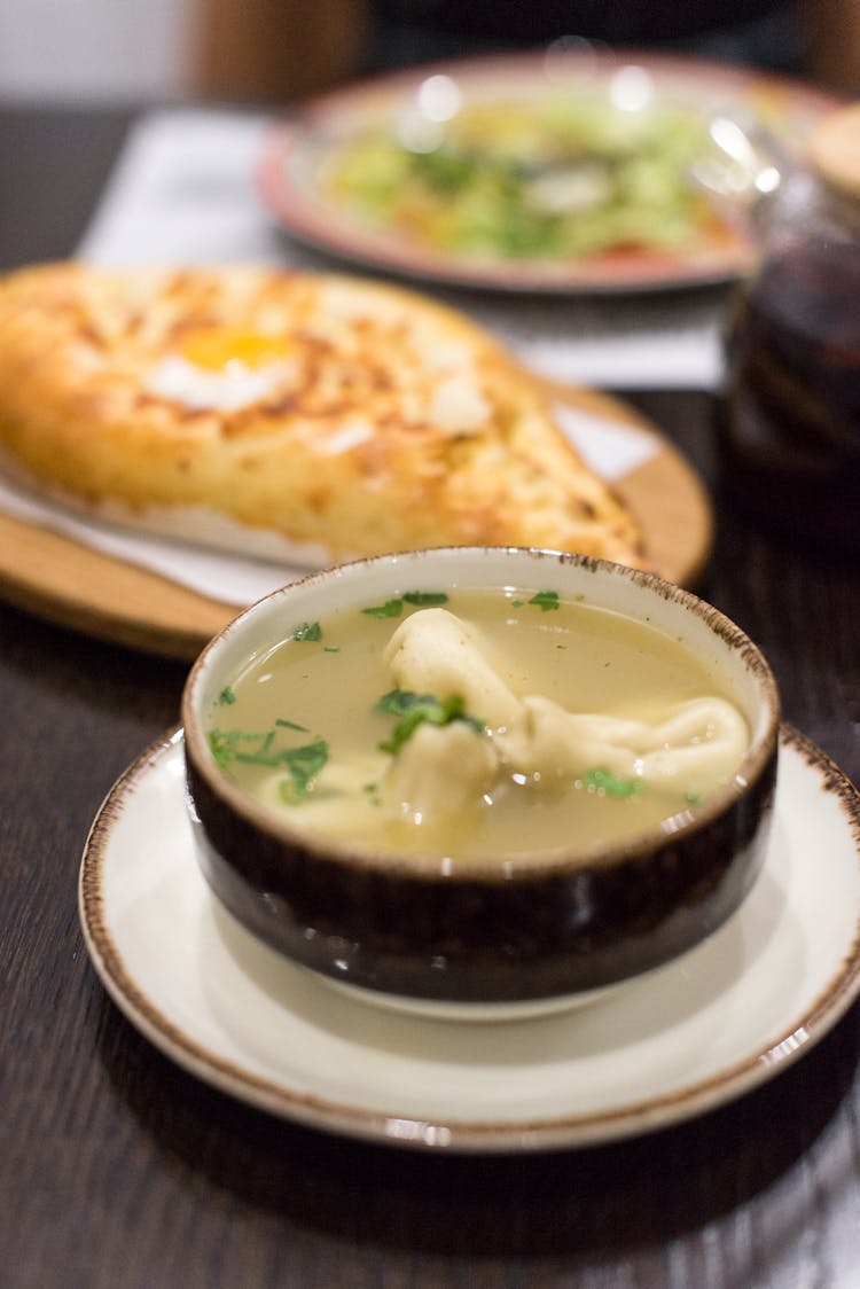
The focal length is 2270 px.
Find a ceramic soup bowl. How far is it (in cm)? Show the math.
Pixel: (507, 879)
Edge pixels: (187, 770), (769, 796)
Size in pixels = √((769 − 187)² + (796 − 770)²) = 583 px
True size ≈ 12.1 cm
Distance from the camera = focal length × true size / size in pixels = 2270 × 12.1 / 583 = 47.1 cm
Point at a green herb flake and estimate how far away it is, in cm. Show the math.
Pixel: (421, 715)
Edge pixels: (378, 710), (481, 720)
Size in pixels = √((481 − 378)² + (720 − 710)²) = 103 px
True size ≈ 2.3 cm
Distance from the camera = focal length × true size / size in pixels = 2270 × 2.3 / 103 = 50.7 cm
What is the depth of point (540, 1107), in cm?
45.8
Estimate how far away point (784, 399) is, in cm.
71.6
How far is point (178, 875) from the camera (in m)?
0.521
